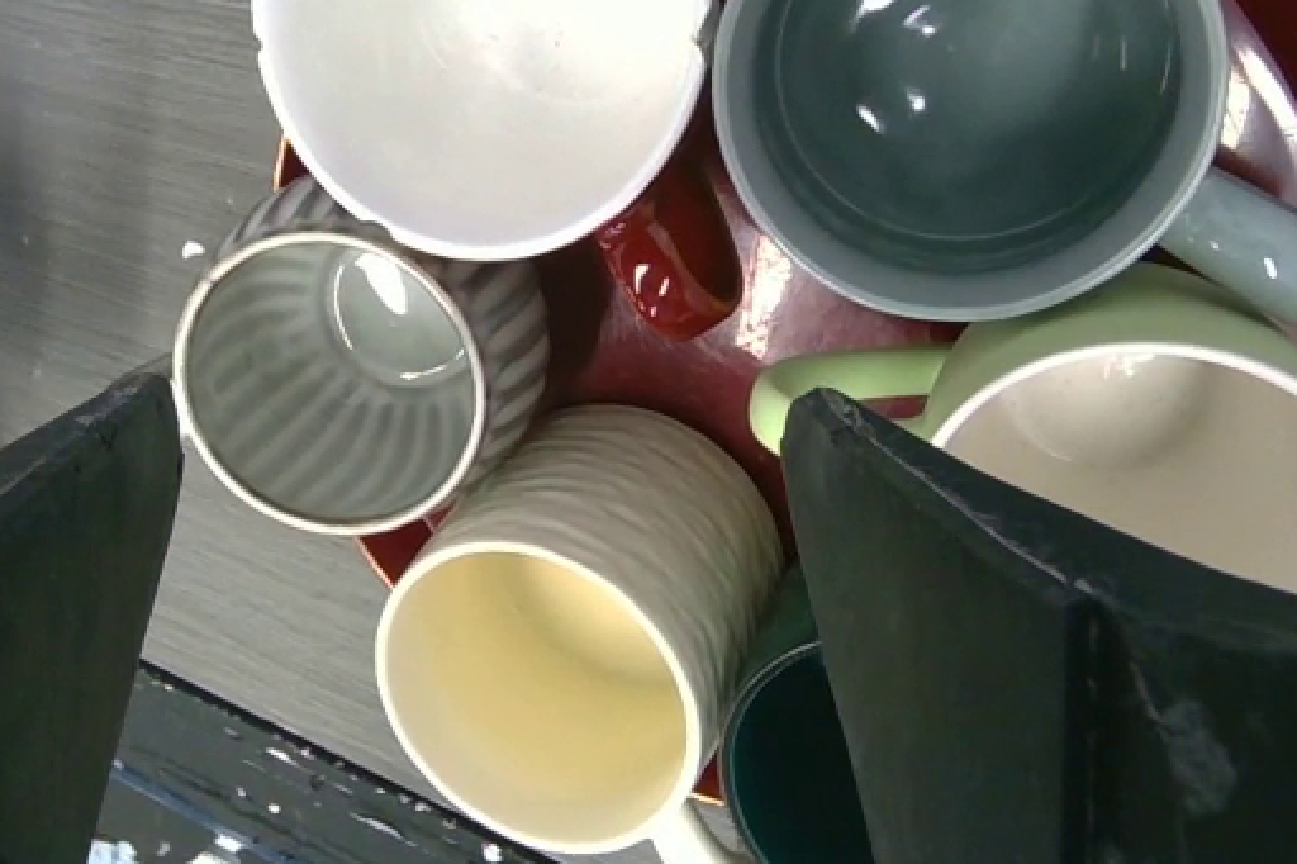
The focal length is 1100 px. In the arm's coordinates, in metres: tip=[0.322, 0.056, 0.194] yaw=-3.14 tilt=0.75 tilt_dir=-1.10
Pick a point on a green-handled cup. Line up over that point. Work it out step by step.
Green-handled cup: pixel (1136, 401)
Spot straight below the gripper: (675, 257)
Error right in the image: about 0.106 m
Error up in the image: about -0.043 m
Image right, in the arm's axes = (cos(yaw), sin(yaw)) = (cos(-3.14), sin(-3.14)) = (-1.000, -0.002)
Image up, in the arm's axes = (-sin(yaw), cos(yaw)) = (0.002, -1.000)
Move = error right * image right + error up * image up = 0.106 * (-1.000, -0.002) + (-0.043) * (0.002, -1.000) = (-0.106, 0.043) m
Target = tip + move = (0.322, 0.056) + (-0.106, 0.043) = (0.216, 0.099) m
Length of the move = sqrt((-0.106)^2 + 0.043^2) = 0.114 m
Lined up before the move (within 0.02 m)? 0.114 >= 0.02, so no
